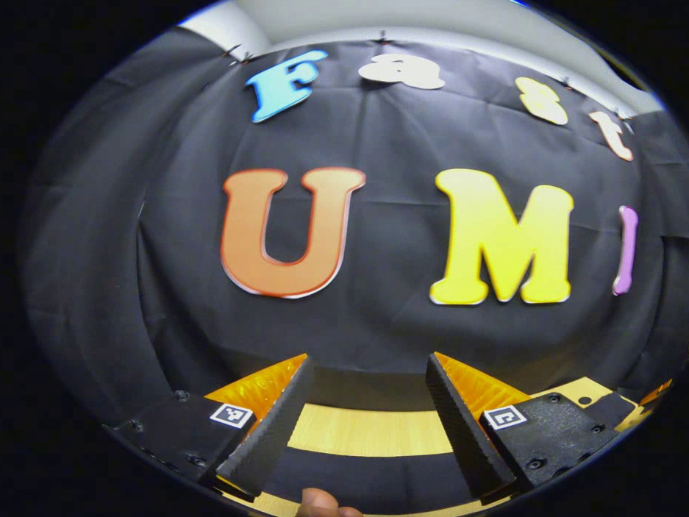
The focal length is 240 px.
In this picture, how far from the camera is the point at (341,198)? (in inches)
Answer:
I'd say 15.1 in.
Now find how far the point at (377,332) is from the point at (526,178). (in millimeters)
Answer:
Just about 465 mm.
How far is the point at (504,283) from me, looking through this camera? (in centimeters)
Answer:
That's 35.5 cm.
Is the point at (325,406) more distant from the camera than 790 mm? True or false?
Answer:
false
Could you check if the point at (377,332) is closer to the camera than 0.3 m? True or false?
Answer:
false
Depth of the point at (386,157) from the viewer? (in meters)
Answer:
About 0.381 m.
